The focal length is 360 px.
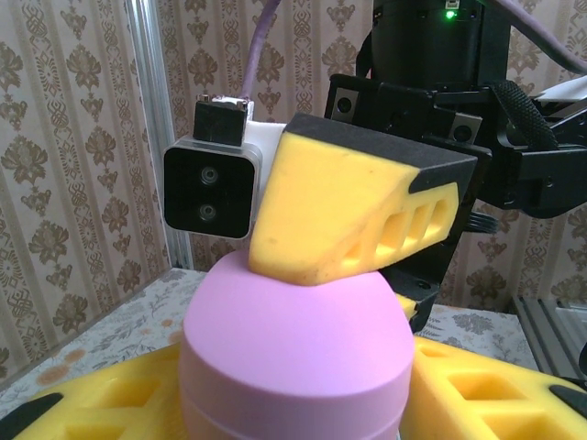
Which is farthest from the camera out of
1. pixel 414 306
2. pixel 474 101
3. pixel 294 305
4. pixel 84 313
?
pixel 84 313

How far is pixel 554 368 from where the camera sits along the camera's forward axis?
0.490m

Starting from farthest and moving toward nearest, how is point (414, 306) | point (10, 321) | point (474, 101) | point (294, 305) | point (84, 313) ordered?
1. point (84, 313)
2. point (10, 321)
3. point (474, 101)
4. point (414, 306)
5. point (294, 305)

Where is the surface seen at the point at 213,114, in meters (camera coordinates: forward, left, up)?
(0.160, 0.037, 0.048)

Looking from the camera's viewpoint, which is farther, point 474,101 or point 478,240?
point 478,240

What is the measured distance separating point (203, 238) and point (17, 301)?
15.36 inches

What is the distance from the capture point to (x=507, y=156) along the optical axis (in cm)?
19.4

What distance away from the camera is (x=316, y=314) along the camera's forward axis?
62 mm

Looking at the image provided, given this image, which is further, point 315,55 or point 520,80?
point 315,55

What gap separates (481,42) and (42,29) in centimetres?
64.3

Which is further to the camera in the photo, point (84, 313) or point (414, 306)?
point (84, 313)

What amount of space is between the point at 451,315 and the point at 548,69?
419mm

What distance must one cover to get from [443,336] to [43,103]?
28.80 inches

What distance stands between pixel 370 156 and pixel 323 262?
28mm

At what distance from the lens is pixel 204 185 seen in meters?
0.160

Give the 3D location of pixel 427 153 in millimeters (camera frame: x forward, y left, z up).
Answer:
(92, -34, 17)

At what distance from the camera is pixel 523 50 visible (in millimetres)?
540

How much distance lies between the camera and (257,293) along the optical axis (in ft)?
0.213

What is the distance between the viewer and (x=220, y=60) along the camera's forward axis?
70.2 centimetres

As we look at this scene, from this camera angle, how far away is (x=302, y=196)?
0.248ft

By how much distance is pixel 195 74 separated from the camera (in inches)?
28.67

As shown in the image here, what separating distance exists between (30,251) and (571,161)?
677mm

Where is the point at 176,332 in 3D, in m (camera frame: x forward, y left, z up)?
(0.603, 0.203, -0.189)
